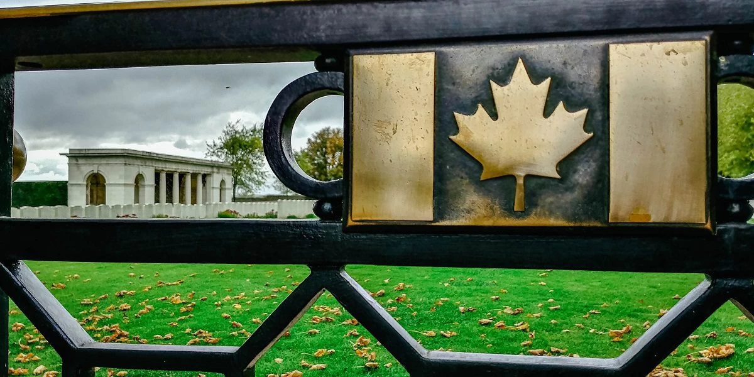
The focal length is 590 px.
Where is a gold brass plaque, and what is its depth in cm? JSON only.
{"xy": [532, 135], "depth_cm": 50.7}
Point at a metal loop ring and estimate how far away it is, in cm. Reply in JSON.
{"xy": [286, 129], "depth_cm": 56.7}
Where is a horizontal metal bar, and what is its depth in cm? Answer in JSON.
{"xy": [159, 357], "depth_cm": 56.6}
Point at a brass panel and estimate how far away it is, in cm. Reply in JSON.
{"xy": [659, 132], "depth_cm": 49.5}
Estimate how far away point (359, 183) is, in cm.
53.9
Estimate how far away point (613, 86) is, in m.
0.502
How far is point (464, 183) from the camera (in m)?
0.524
